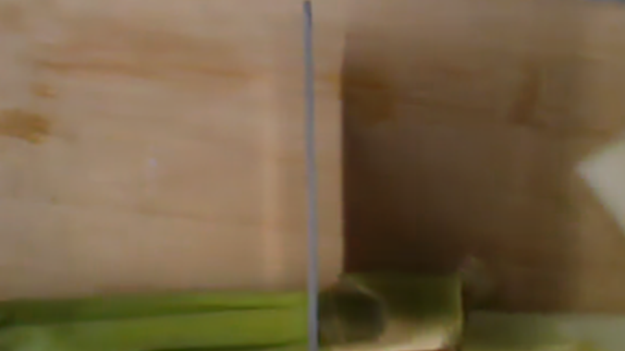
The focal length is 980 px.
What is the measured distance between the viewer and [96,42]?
0.266m

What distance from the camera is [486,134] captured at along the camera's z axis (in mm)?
267

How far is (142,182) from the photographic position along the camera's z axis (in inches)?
10.46

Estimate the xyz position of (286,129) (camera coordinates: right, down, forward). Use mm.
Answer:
(-7, -12, 267)

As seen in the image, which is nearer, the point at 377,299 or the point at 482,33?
the point at 377,299

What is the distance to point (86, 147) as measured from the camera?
0.872ft

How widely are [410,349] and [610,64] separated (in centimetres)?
9.5

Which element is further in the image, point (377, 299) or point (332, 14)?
point (332, 14)

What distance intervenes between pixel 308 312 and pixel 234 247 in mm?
32

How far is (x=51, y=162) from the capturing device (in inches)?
10.46

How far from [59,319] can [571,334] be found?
132 millimetres

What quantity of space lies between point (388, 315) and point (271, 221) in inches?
1.68

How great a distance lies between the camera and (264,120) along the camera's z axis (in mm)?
267

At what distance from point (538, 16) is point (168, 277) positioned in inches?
4.85

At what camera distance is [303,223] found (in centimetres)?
26.6

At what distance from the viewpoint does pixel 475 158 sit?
267mm

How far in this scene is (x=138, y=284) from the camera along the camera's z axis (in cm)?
26.6

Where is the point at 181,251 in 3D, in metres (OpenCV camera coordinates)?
(-0.035, 0.021, 0.266)

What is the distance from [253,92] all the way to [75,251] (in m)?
0.064

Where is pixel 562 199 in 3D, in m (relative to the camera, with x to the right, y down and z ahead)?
(0.068, 0.007, 0.267)
